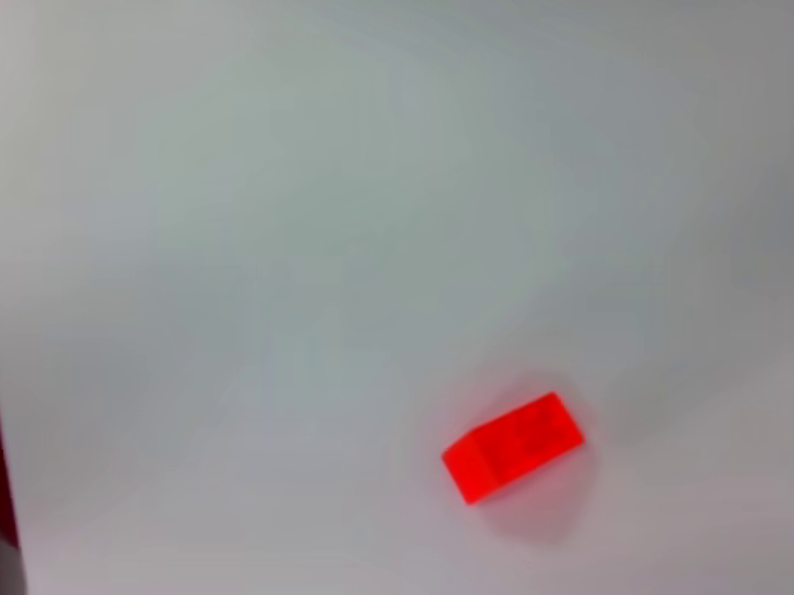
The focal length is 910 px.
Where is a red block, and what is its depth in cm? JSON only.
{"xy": [509, 447], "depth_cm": 23.7}
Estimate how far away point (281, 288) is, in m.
0.277
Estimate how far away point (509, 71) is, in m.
0.284
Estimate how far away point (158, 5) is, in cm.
31.2
